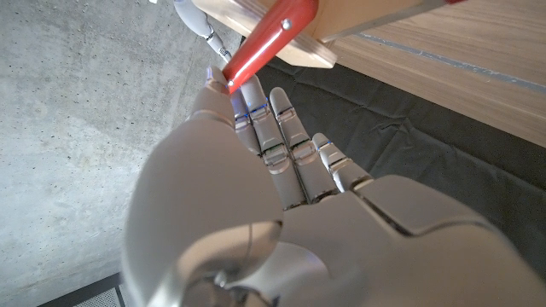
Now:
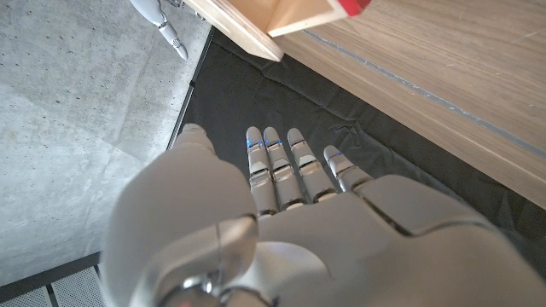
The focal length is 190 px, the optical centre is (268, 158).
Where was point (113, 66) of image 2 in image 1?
[158, 91]
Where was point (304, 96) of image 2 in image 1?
[342, 97]
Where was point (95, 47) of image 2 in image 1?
[144, 76]
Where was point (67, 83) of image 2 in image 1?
[124, 111]
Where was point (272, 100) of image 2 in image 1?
[306, 104]
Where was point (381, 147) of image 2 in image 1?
[440, 144]
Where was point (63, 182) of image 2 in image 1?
[124, 197]
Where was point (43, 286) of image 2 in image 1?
[112, 288]
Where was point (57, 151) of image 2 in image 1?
[118, 170]
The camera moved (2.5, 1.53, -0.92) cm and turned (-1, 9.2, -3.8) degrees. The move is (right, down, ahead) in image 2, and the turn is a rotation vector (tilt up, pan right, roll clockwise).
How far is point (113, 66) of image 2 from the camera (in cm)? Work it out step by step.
Same point in image 1: (158, 91)
Lens distortion: small, but non-square pixels can throw off triangulation
Estimated depth: about 78.2 cm
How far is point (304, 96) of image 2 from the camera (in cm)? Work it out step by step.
Same point in image 1: (342, 97)
Lens distortion: small
Corrected for the turn = (342, 97) rotated by (1, -9.2, 3.8) degrees = (313, 100)
Disparity in x = 313 - 304 = 9 px, too small to triangulate
Estimated depth: about 67.9 cm
